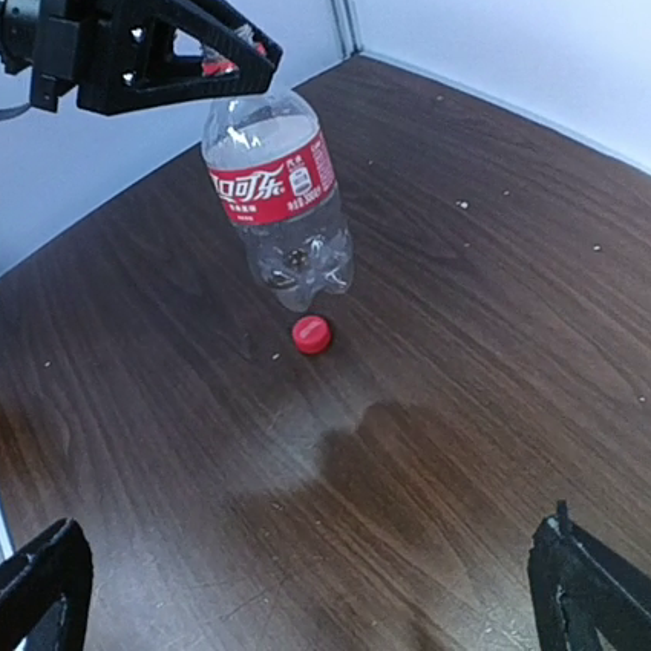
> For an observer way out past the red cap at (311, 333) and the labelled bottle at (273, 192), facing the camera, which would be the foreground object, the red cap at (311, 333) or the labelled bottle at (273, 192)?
the red cap
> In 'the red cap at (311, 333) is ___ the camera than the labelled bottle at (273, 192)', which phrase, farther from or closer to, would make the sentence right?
farther from
